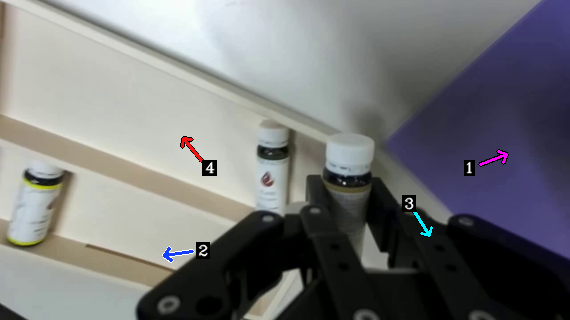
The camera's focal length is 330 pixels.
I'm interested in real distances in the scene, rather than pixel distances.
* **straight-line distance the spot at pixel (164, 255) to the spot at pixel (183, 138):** 108 mm
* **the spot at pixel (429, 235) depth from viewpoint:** 106 mm
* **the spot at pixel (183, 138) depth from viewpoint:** 239 mm
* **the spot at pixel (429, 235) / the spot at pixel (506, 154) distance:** 201 mm
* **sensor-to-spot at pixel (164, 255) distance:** 278 mm
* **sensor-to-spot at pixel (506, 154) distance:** 258 mm
